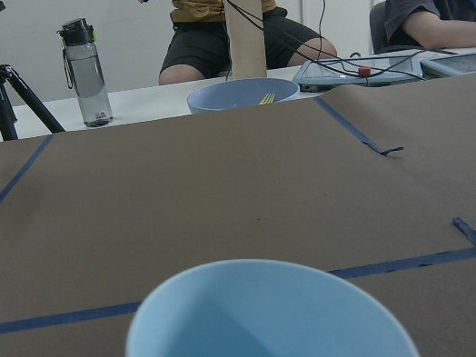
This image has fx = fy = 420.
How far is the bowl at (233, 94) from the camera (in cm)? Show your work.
True size ≈ 19.7 cm
Edges: (187, 101), (297, 84)
Size in the image = √((297 - 187)² + (101 - 84)²) = 111 px
Depth = focal length × true size / size in the image = 420 × 19.7 / 111 = 74.5 cm
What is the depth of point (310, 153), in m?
0.465
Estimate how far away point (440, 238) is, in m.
0.305
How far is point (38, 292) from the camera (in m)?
0.304
